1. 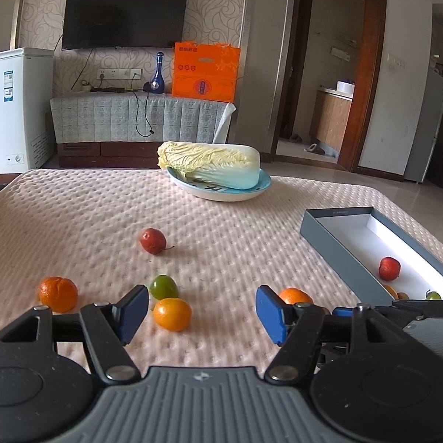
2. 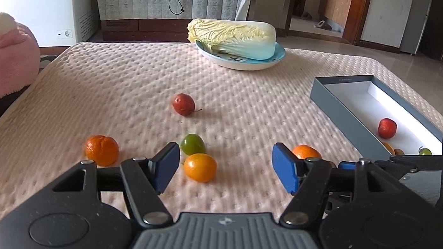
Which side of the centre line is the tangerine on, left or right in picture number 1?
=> Left.
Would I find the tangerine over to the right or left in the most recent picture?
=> Left.
